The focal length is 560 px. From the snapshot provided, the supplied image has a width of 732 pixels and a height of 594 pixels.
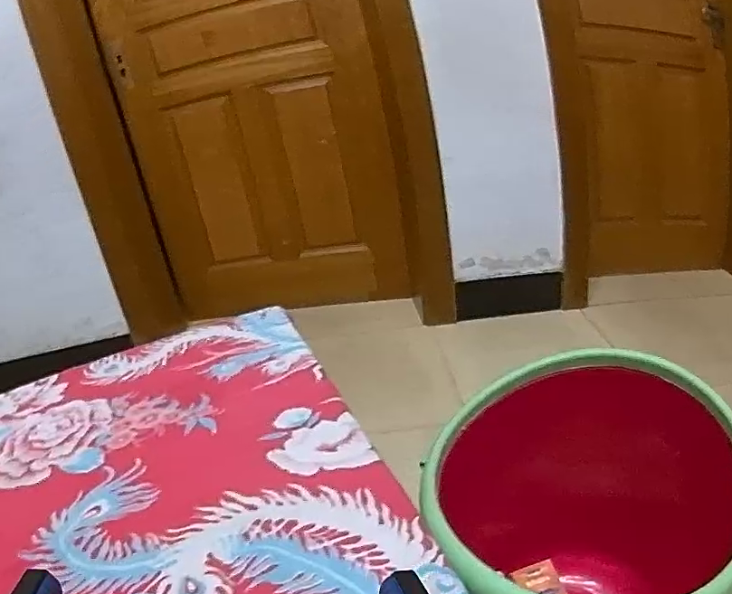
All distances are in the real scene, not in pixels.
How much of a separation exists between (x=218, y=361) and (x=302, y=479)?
0.184 metres

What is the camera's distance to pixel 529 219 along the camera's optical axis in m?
1.587

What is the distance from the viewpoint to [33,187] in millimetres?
1387

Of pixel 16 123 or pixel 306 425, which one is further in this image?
pixel 16 123

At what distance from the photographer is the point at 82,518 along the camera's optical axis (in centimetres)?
29.7

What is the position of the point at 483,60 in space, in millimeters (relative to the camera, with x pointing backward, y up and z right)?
(-1396, 642, 341)

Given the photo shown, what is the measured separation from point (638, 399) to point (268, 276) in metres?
1.534

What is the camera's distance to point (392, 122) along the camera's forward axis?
1.598m

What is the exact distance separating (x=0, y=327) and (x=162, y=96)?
916 mm

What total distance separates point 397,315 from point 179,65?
1.026 m

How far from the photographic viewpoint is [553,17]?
4.474 feet

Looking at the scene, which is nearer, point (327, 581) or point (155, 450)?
point (327, 581)

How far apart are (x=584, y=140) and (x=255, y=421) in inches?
57.18

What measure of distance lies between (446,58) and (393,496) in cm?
134.2

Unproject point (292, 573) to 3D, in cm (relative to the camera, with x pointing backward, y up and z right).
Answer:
(-24.8, -13.4, -3.2)

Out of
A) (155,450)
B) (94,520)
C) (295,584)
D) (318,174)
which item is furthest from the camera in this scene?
(318,174)

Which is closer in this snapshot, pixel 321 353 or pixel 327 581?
pixel 327 581

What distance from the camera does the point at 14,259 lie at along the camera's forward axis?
1.460 m

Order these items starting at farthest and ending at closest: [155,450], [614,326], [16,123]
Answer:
[614,326]
[16,123]
[155,450]

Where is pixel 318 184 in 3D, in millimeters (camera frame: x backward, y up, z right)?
(-1729, 351, -136)

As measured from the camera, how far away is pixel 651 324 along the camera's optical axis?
1580 mm

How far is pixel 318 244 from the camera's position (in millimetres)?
1806

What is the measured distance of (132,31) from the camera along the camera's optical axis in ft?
4.943
